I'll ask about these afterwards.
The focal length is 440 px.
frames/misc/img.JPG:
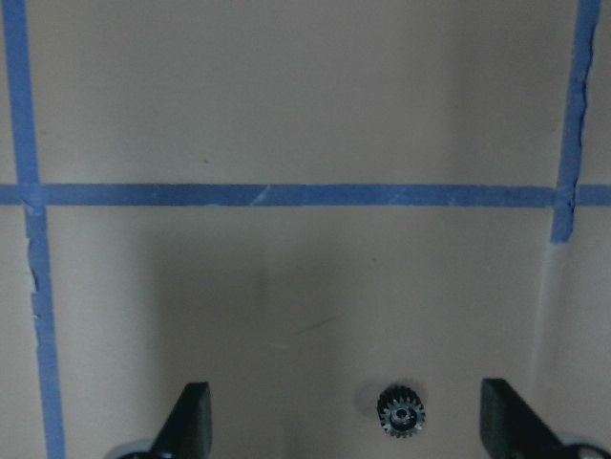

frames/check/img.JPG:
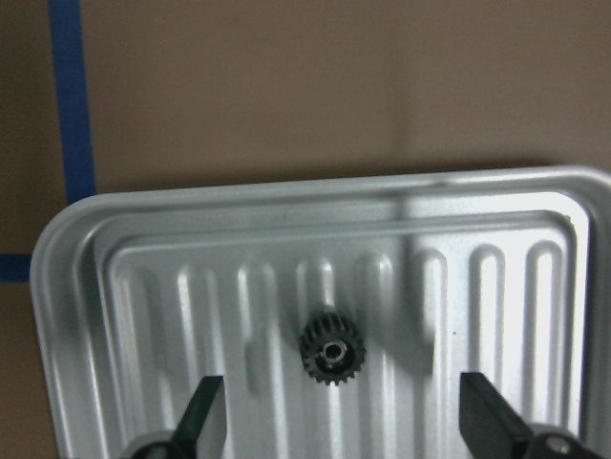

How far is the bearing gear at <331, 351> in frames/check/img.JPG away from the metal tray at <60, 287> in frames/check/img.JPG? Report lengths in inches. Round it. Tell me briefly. Somewhere around 4 in.
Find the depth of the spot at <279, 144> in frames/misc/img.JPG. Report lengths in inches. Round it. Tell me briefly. Approximately 8 in.
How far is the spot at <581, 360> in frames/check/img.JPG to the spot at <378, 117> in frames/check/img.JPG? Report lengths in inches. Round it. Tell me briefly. 5 in or so.
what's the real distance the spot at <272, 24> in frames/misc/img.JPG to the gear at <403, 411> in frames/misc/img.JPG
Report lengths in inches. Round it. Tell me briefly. Approximately 7 in.
